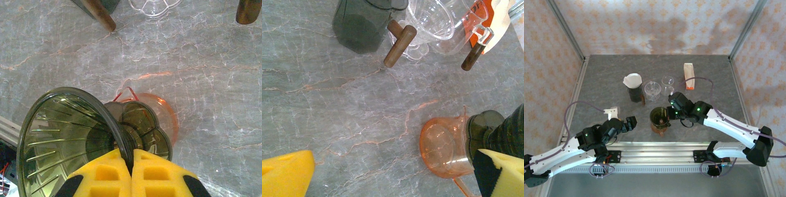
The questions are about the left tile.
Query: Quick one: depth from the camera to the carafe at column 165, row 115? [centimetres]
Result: 24.6
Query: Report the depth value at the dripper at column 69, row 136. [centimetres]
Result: 14.3
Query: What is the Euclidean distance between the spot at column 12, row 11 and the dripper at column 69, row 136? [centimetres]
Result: 43.7
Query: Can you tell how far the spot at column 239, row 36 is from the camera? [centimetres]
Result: 21.6
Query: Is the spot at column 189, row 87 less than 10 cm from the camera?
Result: No
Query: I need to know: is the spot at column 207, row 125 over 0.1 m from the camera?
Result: Yes
